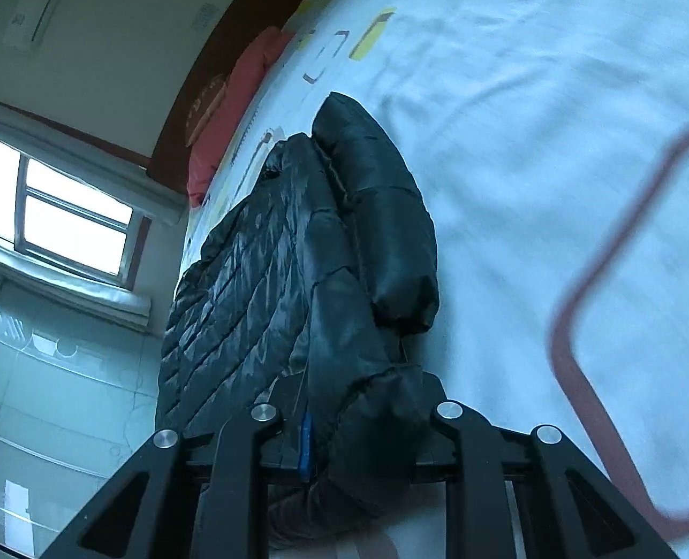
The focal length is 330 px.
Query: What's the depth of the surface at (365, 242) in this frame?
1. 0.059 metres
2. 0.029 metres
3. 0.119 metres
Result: 3
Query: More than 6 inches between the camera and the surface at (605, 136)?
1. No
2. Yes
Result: 1
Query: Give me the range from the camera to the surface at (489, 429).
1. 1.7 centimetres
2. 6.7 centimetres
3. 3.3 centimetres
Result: 2
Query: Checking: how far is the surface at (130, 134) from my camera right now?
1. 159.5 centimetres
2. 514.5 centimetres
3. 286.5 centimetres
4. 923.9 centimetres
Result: 1
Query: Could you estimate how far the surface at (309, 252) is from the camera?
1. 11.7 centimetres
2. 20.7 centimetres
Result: 1
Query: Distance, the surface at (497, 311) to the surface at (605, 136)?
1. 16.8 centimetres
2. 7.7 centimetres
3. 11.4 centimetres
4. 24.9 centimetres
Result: 2
